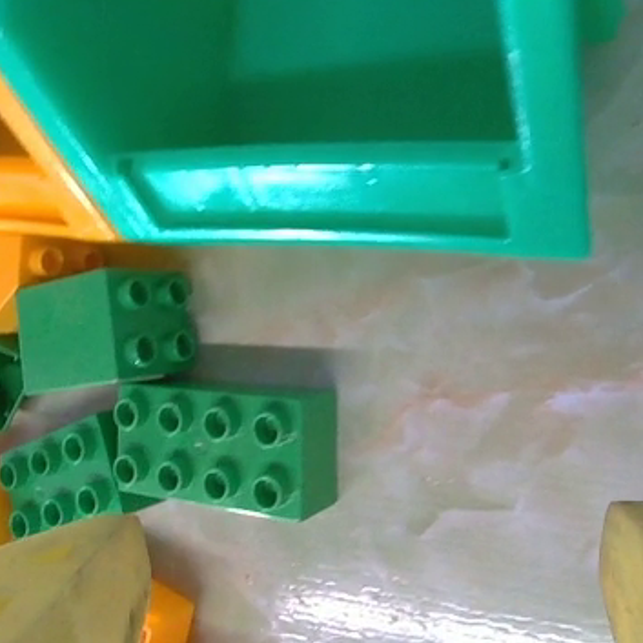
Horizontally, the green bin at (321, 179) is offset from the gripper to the left.
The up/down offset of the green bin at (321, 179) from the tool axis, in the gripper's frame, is 25 millimetres up.
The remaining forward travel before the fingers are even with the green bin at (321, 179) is 77 millimetres.
